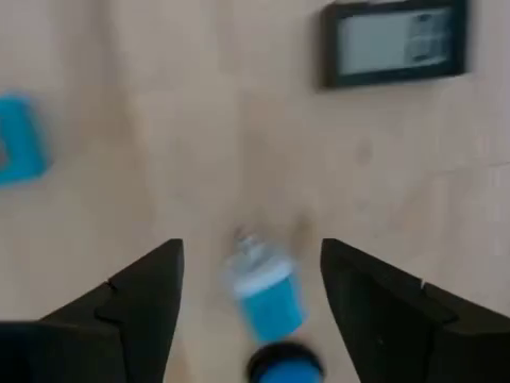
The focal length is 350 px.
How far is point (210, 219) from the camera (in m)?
0.17
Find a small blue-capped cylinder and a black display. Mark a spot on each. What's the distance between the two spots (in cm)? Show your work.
Small blue-capped cylinder: at (265, 293), depth ≈ 15.1 cm
Black display: at (392, 44), depth ≈ 14.4 cm
Offset across the image ≈ 11.9 cm
Depth offset = 15.1 - 14.4 = 0.7 cm
Total distance = √(offset across the image² + depth offset²) = √(11.9² + 0.7²) = 11.9 cm
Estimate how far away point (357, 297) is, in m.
0.08
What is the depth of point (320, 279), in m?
0.18
